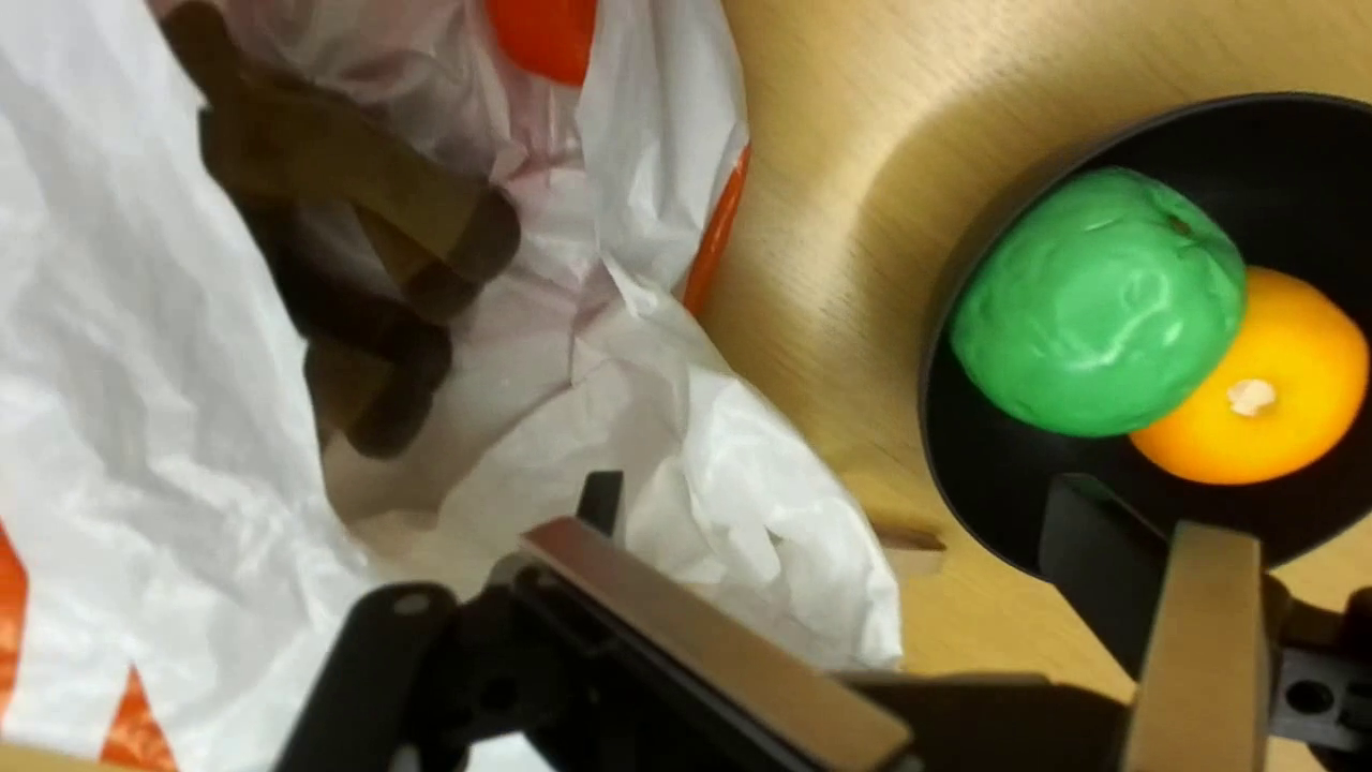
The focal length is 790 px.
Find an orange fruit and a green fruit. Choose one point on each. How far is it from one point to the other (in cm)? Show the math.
Orange fruit: at (1265, 416), depth ≈ 25.4 cm
Green fruit: at (1098, 314), depth ≈ 21.3 cm
Difference across the image ≈ 8.1 cm
Depth difference = 25.4 − 21.3 = 4.1 cm
Total distance = √(difference across the image² + depth difference²) = √(8.1² + 4.1²) = 9.1 cm
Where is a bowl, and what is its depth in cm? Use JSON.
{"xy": [1265, 153], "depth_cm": 24.9}
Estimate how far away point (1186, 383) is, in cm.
22.2
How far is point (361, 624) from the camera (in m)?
0.10
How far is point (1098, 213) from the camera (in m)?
0.22
